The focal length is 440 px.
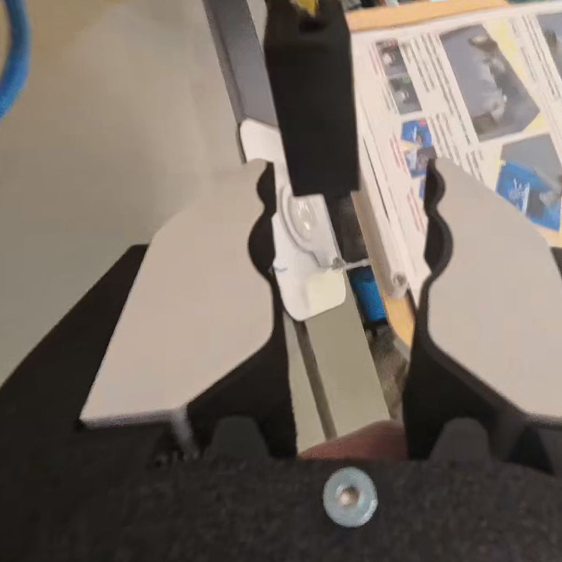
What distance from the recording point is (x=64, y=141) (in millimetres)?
286

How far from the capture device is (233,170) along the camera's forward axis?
0.437 metres

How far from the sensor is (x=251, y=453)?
0.207ft

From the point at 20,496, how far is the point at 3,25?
0.986ft

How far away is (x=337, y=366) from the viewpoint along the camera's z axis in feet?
1.737

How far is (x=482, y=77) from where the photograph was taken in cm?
38.2

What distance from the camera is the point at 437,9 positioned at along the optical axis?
15.22 inches

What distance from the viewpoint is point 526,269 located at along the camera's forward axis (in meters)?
0.080

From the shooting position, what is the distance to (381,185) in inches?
14.92

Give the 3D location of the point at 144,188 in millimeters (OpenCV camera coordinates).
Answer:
(-96, -72, 333)

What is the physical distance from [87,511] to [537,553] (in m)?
0.049

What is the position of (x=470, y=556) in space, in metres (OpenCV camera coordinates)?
(0.020, 0.027, 0.049)

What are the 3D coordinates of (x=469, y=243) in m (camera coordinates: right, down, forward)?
(0.040, -0.008, 0.087)

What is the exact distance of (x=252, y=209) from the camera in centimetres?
10.3
